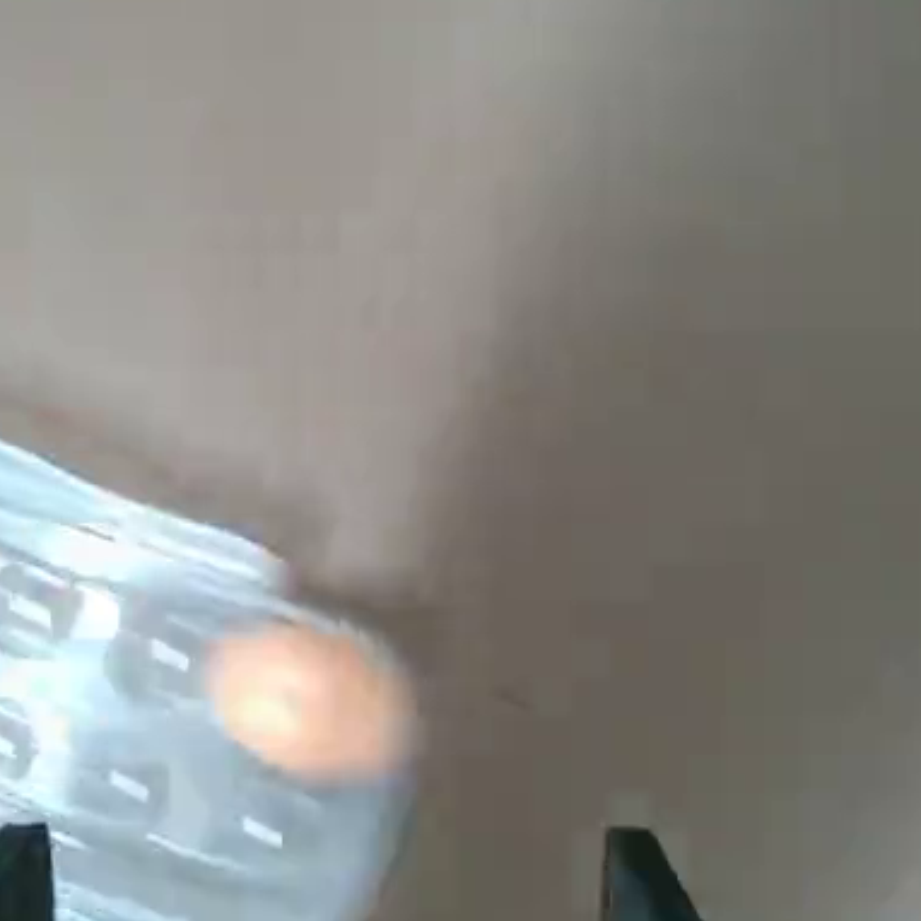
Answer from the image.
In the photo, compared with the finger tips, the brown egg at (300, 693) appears higher.
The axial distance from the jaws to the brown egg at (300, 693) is 100 mm.
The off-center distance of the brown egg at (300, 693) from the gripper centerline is 16 mm to the left.
